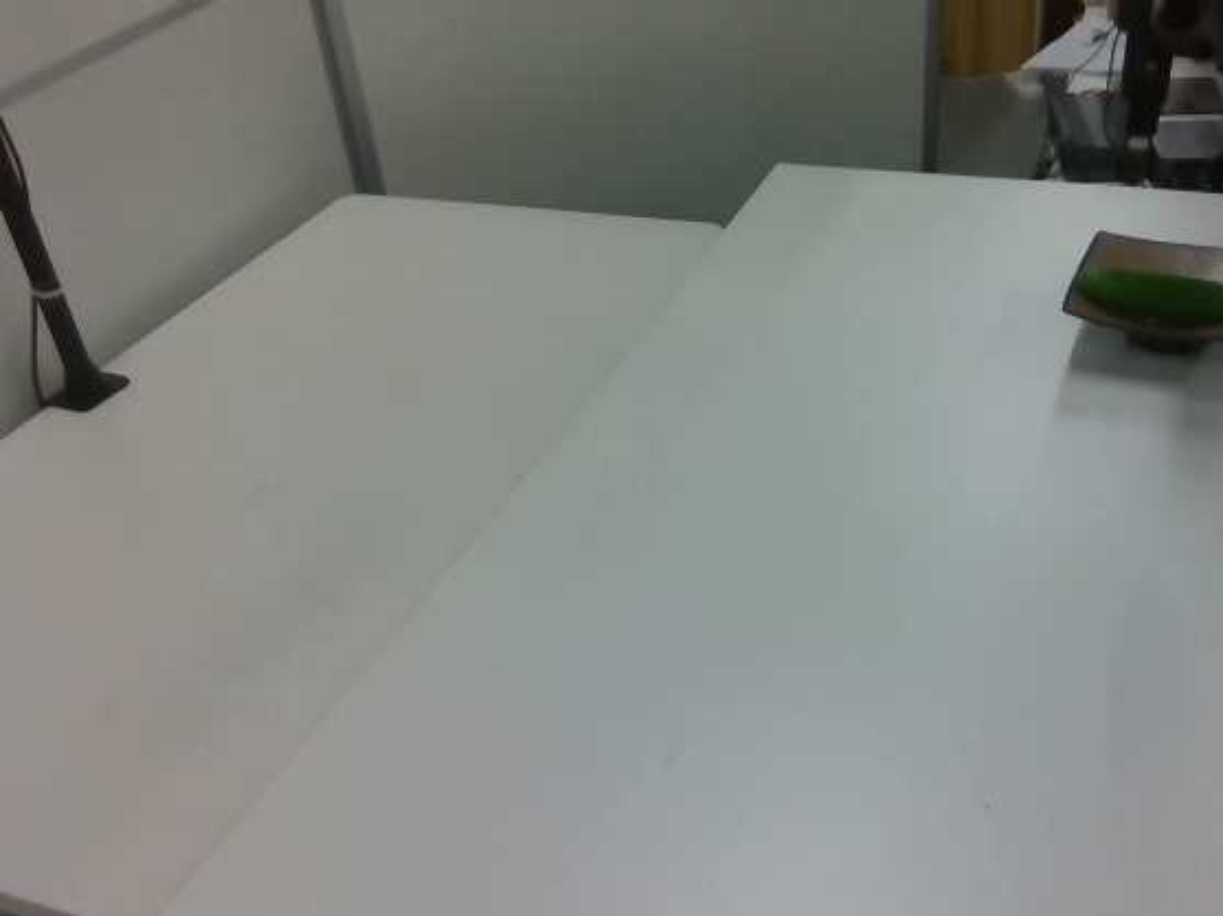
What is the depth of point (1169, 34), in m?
1.148
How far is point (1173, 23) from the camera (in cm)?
114.2
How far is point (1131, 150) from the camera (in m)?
1.199
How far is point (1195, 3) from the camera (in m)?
1.138
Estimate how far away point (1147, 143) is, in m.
1.198
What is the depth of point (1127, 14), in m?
1.155
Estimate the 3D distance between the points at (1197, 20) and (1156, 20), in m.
0.041
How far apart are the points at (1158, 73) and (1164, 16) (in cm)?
4.9
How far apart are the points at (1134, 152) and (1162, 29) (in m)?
0.105
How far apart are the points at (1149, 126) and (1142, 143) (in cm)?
2.9
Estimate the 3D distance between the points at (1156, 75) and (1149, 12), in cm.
5.5
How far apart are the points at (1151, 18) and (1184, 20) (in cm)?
2.8
